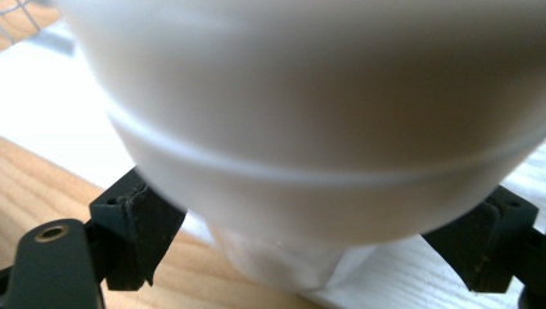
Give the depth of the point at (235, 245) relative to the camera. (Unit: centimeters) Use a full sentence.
In this image, the depth of the point at (235, 245) is roughly 12.7 cm.
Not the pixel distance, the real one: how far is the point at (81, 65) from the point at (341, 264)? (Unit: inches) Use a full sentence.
The straight-line distance between the point at (81, 65) and the point at (341, 264) is 9.2 in.
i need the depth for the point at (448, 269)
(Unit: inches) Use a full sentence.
The point at (448, 269) appears at a camera distance of 4.7 in.
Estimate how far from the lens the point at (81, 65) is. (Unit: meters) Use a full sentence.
In this image, the depth of the point at (81, 65) is roughly 0.215 m.
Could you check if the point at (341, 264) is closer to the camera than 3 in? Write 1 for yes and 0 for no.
0
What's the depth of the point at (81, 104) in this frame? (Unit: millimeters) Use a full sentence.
In this image, the depth of the point at (81, 104) is roughly 189 mm.
